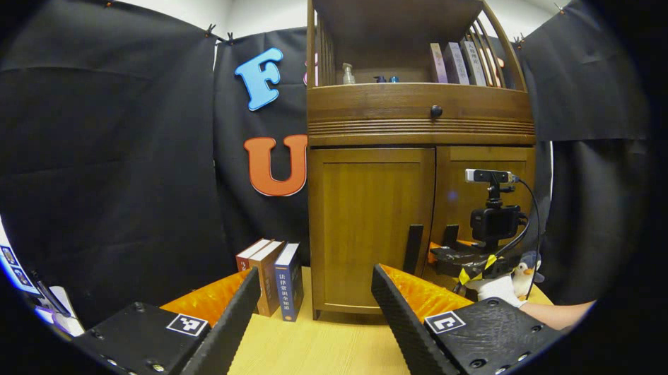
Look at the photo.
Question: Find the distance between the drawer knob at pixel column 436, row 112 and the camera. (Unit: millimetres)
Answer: 395 mm from the camera.

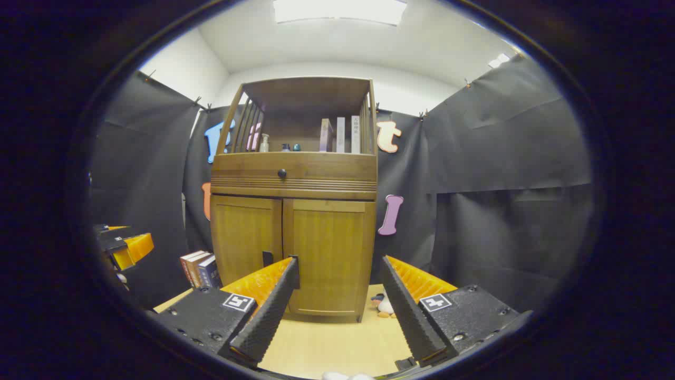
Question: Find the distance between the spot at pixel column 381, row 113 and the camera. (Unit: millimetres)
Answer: 1195 mm from the camera.

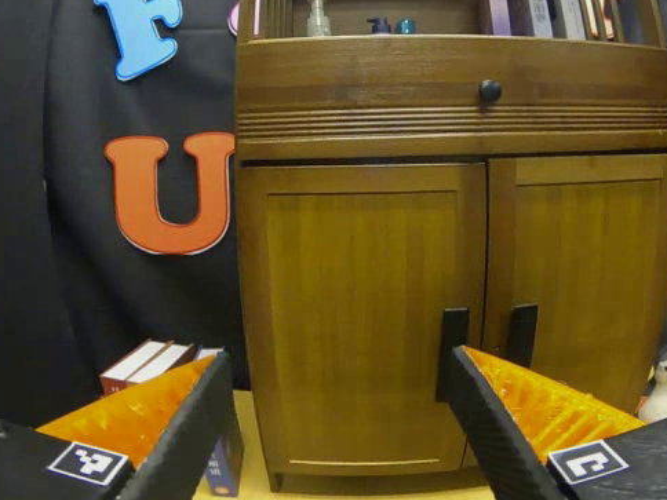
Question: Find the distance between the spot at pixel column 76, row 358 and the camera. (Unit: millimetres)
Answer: 878 mm from the camera.

